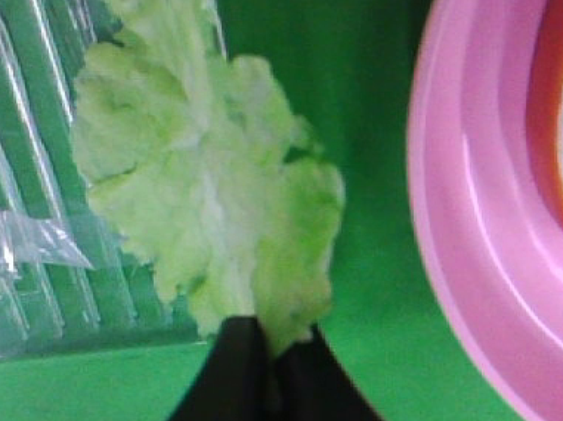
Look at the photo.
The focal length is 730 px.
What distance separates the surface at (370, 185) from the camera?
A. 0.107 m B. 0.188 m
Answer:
B. 0.188 m
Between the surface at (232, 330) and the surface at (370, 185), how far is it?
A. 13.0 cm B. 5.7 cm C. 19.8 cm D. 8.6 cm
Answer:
D. 8.6 cm
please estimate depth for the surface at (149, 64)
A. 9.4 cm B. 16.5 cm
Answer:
B. 16.5 cm
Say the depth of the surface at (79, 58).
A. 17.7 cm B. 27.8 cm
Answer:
A. 17.7 cm
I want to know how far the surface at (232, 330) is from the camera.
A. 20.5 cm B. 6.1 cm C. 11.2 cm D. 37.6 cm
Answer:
C. 11.2 cm
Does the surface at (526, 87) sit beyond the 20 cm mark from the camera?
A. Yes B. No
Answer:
B. No
